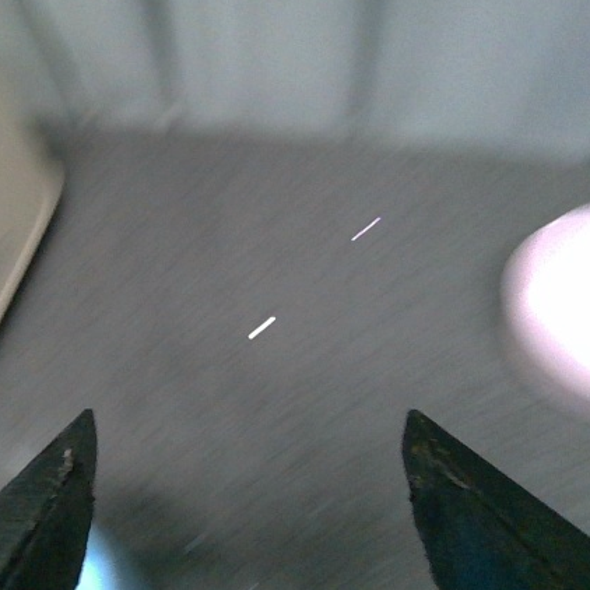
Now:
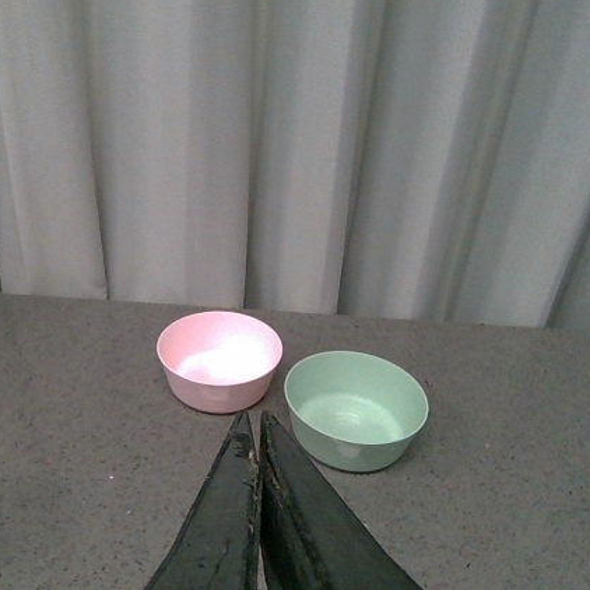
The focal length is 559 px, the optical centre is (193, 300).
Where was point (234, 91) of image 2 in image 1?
out of view
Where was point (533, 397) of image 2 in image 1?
out of view
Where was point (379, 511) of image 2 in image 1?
out of view
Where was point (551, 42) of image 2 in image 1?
out of view
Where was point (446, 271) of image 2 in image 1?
out of view
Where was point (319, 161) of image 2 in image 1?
out of view
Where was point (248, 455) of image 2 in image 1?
on the gripper
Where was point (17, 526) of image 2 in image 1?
out of view
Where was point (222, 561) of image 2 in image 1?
on the gripper
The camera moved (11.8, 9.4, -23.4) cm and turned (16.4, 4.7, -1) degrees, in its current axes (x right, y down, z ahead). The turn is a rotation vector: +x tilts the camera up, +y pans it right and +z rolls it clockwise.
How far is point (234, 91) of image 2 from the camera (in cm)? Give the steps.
Match in image 1: out of view, so can't triangulate
Estimated depth ≈ 55.3 cm
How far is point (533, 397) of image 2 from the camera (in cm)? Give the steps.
Match in image 1: out of view, so can't triangulate
Estimated depth ≈ 54.1 cm
